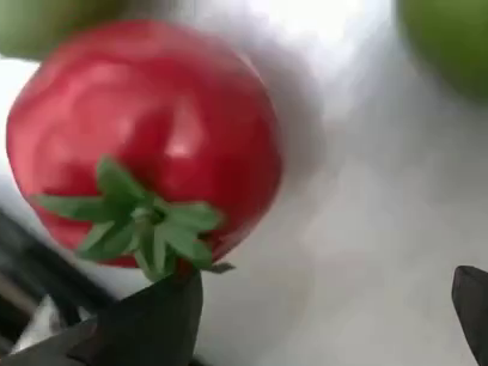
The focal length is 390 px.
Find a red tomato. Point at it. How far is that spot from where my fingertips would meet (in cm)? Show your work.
Where the fingertips would meet: at (328, 287), depth ≈ 11.0 cm
Red tomato: at (142, 96), depth ≈ 8.6 cm
Ahead = object depth - fingertip depth = 8.6 - 11.0 = -2.4 cm
Right of the fingertips ≈ -4.3 cm
Down from the fingertips ≈ -4.6 cm
Straight-line distance = sqrt(ahead^2 + right^2 + down^2) = sqrt((-2.4)^2 + (-4.3)^2 + (-4.6)^2) = 6.7 cm
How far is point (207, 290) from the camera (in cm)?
18.1
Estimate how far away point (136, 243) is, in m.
0.090
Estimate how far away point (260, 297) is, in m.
0.177
